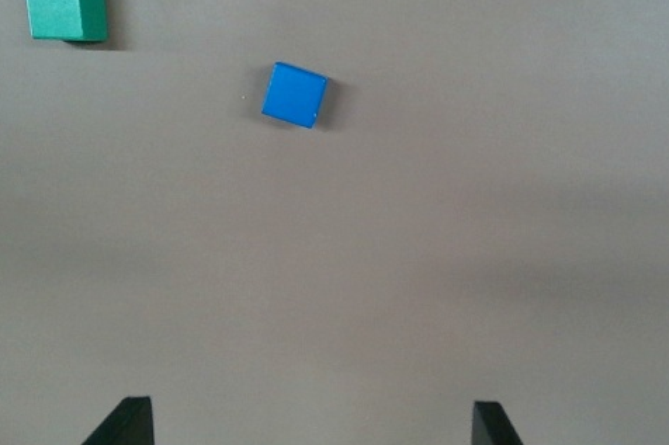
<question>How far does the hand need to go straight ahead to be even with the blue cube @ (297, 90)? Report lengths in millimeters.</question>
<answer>360</answer>
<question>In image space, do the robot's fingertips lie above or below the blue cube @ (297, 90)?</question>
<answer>below</answer>
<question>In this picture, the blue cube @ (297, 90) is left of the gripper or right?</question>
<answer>left</answer>
